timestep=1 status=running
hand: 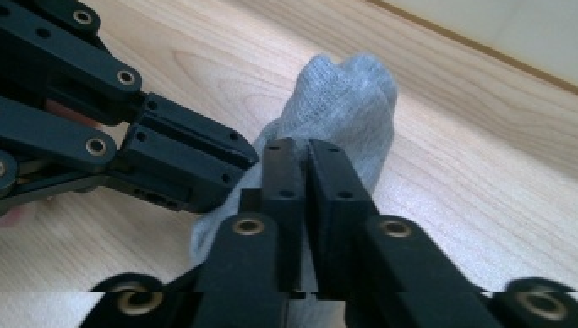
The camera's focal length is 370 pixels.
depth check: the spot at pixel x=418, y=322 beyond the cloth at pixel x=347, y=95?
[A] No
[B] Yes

A

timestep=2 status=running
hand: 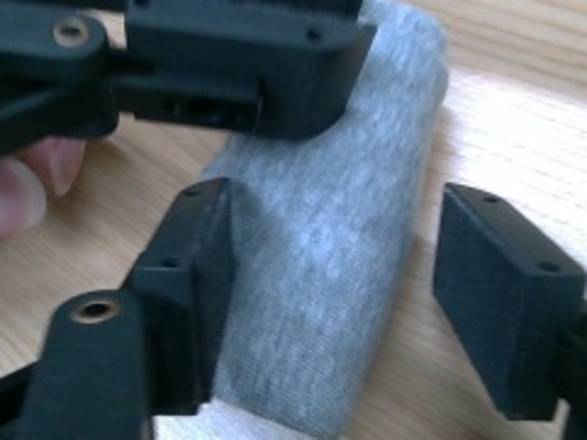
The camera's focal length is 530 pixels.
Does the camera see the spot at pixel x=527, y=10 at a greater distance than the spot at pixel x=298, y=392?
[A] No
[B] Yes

B

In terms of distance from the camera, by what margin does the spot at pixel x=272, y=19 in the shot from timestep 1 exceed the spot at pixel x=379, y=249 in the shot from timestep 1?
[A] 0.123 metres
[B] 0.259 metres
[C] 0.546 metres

A

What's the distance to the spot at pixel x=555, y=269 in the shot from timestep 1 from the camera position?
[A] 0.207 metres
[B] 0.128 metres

B

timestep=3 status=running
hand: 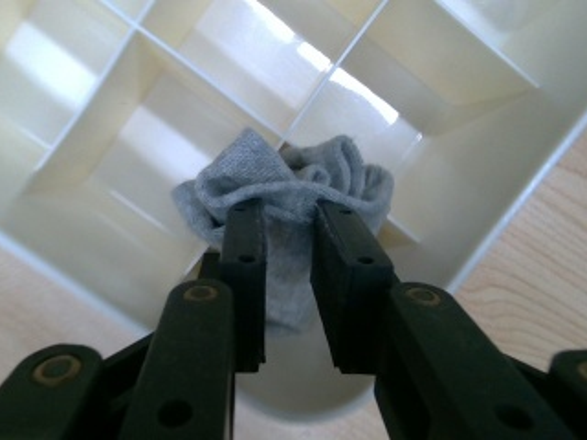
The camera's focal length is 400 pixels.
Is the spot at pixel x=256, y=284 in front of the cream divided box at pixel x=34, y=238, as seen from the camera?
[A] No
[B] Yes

B

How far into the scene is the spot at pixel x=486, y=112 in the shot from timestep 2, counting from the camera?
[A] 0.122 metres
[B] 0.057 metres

A

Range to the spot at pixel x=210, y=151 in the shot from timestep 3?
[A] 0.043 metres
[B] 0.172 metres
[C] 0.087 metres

B

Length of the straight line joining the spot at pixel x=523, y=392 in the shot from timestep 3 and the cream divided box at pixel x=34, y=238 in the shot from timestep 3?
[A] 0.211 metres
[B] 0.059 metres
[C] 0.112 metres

C

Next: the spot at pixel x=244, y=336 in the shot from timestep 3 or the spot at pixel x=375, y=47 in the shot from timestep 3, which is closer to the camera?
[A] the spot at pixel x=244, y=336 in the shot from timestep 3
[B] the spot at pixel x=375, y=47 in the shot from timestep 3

A

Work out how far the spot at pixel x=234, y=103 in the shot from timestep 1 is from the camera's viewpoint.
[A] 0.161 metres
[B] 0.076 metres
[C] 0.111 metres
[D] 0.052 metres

A

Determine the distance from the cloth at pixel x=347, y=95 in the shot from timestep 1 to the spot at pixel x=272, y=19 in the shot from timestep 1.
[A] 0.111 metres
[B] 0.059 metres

A

